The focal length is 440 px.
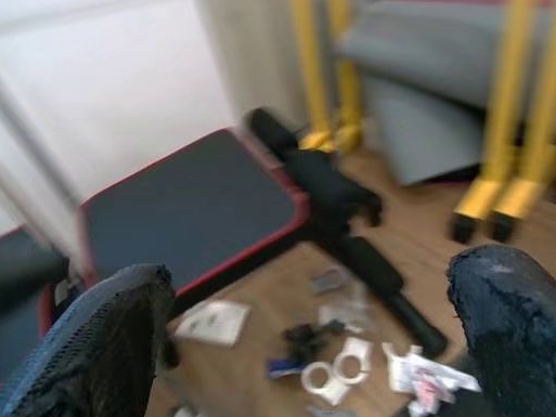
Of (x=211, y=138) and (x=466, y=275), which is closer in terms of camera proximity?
(x=466, y=275)

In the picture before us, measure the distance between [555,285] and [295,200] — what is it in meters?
0.49

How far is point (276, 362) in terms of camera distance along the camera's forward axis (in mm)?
895

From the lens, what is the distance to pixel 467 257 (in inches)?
3.74

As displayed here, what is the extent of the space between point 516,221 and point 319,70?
57.5cm

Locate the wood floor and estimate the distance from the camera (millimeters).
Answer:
(431,243), 1017 millimeters

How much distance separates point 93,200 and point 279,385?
503 mm

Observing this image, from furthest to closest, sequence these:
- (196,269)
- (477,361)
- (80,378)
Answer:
(196,269) → (477,361) → (80,378)

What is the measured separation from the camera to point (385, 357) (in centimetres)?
86.9

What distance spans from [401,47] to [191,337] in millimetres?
796

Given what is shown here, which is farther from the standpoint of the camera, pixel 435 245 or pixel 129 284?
pixel 435 245

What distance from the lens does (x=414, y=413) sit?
2.605 feet

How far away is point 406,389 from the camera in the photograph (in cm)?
82.2

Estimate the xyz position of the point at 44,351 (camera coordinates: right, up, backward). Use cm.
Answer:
(-3.5, -2.2, -6.7)

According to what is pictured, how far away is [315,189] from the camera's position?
0.56 m

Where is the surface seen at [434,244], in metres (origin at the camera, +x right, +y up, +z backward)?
(0.355, -0.080, -1.013)

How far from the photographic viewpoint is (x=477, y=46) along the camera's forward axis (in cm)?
90.7

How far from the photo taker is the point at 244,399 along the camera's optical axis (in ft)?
2.86
